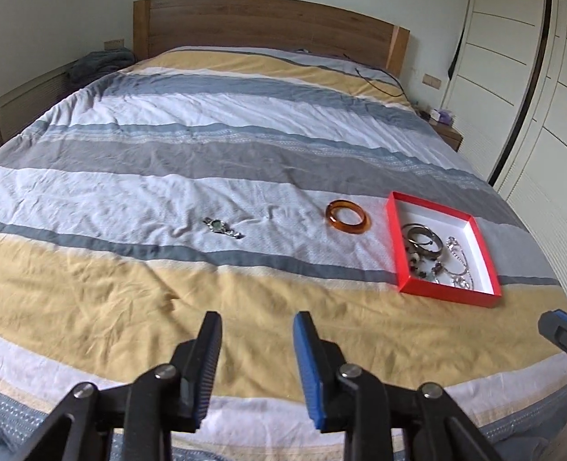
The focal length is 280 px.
If I'm looking through this camera, how far away is point x=224, y=37?
145.1 centimeters
From this vantage point, how far off is point x=148, y=271?
32.4 centimeters
I'm checking: point x=391, y=117 further than 40 centimeters from the camera? (yes/no)
yes
